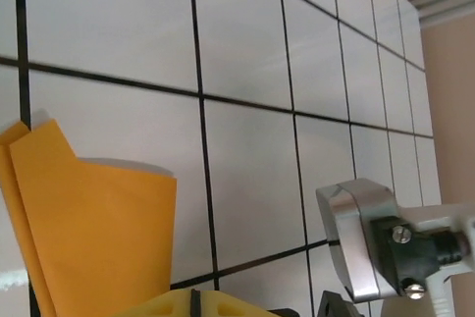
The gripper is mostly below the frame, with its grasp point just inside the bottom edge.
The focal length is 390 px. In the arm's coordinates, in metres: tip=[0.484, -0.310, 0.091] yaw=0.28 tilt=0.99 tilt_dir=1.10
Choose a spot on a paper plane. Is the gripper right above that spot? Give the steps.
Paper plane: pixel (98, 234)
Where the gripper would land: (47, 285)
Offset right in the image ≈ 0.020 m
Offset up in the image ≈ 0.020 m
Image right, in the arm's axes = (cos(yaw), sin(yaw)) = (cos(0.28), sin(0.28)) = (0.961, 0.276)
Image up, in the arm's axes = (-sin(yaw), cos(yaw)) = (-0.276, 0.961)
Move = offset right · image right + offset up · image up = 0.020 · (0.961, 0.276) + 0.020 · (-0.276, 0.961) = (0.014, 0.025) m
Goal = tip + move = (0.484, -0.310) + (0.014, 0.025) = (0.498, -0.285) m
Length of the move = √(0.014² + 0.025²) = 0.029 m
Lined up (within 0.02 m)? 0.029 ≥ 0.02, so no
